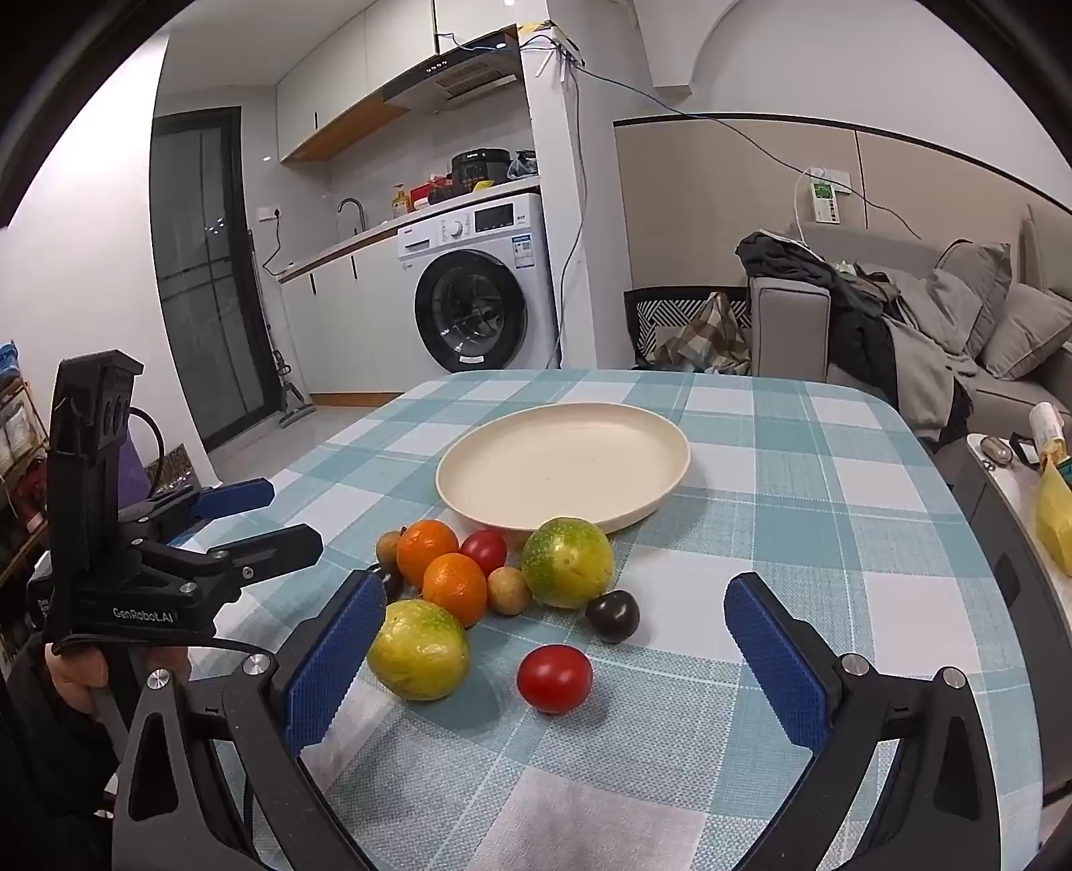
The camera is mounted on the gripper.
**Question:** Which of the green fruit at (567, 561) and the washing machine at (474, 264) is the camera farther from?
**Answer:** The washing machine

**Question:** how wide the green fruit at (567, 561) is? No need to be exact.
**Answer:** 2 inches

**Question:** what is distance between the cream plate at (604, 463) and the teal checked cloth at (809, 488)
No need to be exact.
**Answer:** 7 inches

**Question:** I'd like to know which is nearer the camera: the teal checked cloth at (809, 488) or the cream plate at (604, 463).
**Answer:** The teal checked cloth

